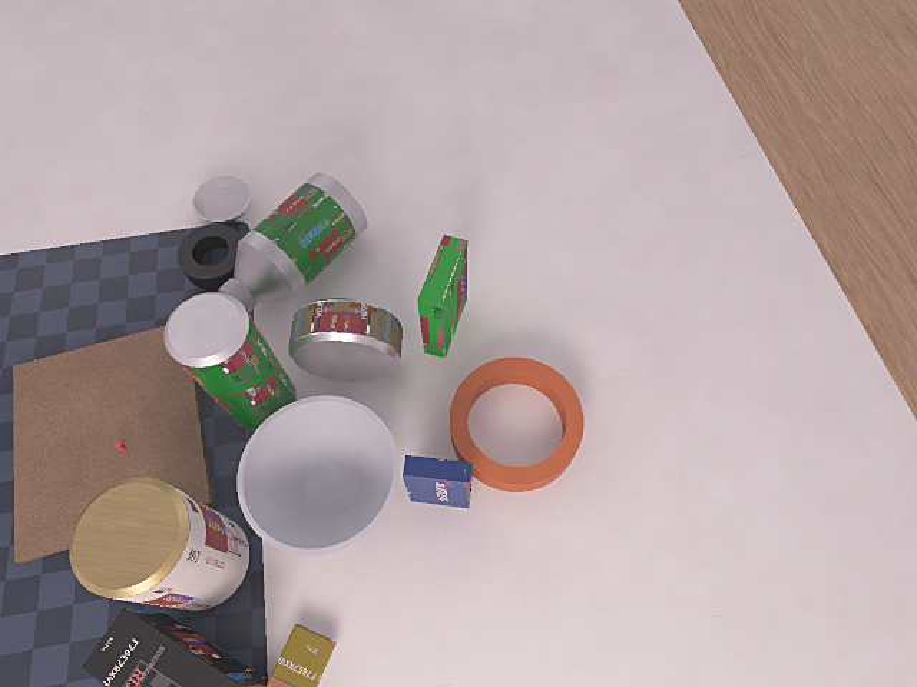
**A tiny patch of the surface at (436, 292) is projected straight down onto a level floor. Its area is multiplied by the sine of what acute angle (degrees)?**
Roughly 89°.

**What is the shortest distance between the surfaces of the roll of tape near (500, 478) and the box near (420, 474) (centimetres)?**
Roughly 0.9 cm.

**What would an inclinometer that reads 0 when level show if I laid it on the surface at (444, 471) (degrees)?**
Roughly 0°.

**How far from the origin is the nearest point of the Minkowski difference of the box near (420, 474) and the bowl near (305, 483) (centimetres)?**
Roughly 0.5 cm.

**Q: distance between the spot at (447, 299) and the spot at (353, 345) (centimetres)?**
Roughly 7.6 cm.

